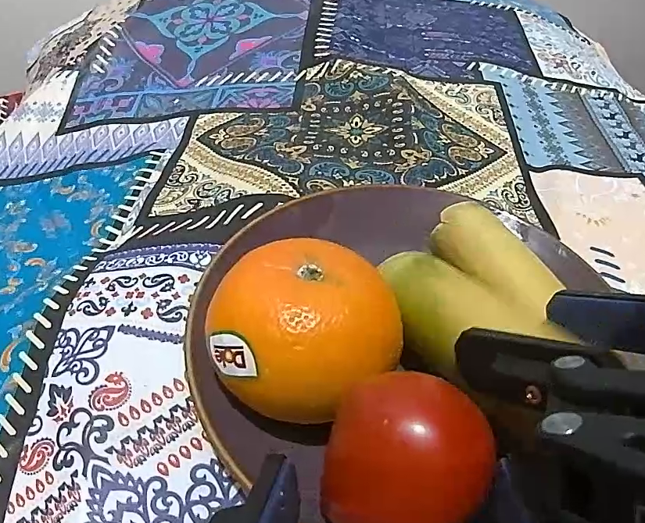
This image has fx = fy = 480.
depth of pixel (27, 215) relative to pixel (161, 475), how much more
Give it in mm. Digits only.
141

Can you see whether pixel (207, 198) or pixel (600, 398) is farther from the camera?
pixel (207, 198)

Is the gap between the camera and pixel (118, 125) smaller than 100 millimetres?
no

50 millimetres — is pixel (281, 350) closer than that to the camera?
no

Between pixel (600, 398) and pixel (161, 475), what's the distance (mm)? Digits only.
137

Work out how far pixel (157, 434) is from the camera's viewpoint. Give it in mm. Digits only.
156

